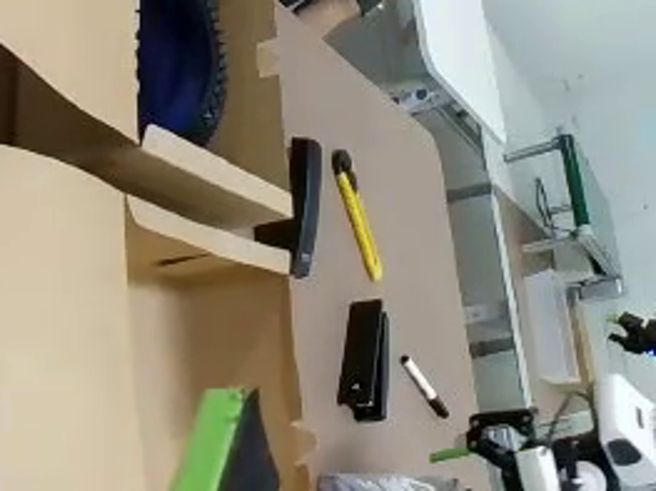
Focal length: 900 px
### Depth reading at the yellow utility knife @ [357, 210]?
Estimated at 95.5 cm.

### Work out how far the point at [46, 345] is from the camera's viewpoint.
The point at [46, 345] sits about 35.6 cm away.

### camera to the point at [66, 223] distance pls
About 38.1 cm.

